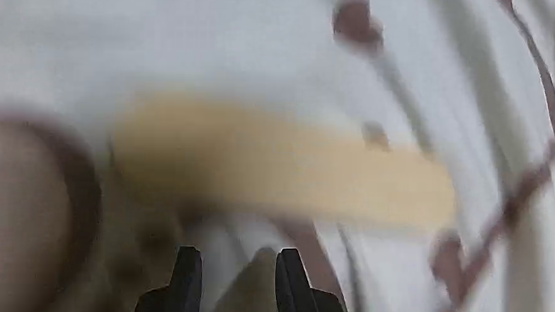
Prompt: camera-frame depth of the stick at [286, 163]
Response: 0.144 meters.

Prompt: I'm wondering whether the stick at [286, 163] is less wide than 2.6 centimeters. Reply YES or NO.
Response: NO.

